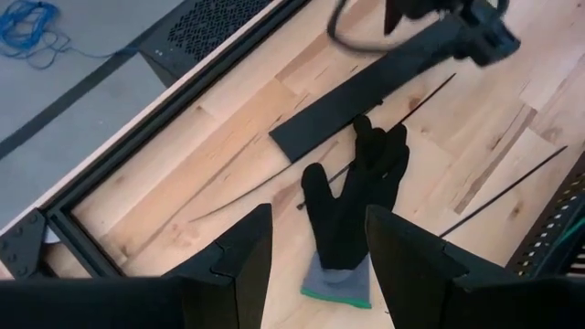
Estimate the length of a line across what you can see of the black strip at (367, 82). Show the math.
Actual span ≈ 5.3 cm
Endpoints: (360, 72), (381, 102)
Span in pixels = √((381 − 360)² + (102 − 72)²) = 37 px
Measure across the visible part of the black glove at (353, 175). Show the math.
Actual span ≈ 19.4 cm
Endpoints: (322, 267), (371, 122)
Span in pixels = √((371 − 322)² + (267 − 122)²) = 153 px
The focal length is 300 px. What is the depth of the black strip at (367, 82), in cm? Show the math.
Distance = focal length × actual span ÷ span in pixels = 300 × 5.3 ÷ 37 = 43.0 cm
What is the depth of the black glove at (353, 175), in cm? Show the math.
Distance = focal length × actual span ÷ span in pixels = 300 × 19.4 ÷ 153 = 38.0 cm
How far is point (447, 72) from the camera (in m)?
0.426
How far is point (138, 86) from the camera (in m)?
1.350
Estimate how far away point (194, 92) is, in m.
0.402
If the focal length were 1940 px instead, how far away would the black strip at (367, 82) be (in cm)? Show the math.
Distance = focal length × actual span ÷ span in pixels = 1940 × 5.3 ÷ 37 = 277.9 cm
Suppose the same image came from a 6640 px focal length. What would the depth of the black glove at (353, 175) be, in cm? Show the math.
Distance = focal length × actual span ÷ span in pixels = 6640 × 19.4 ÷ 153 = 841.9 cm
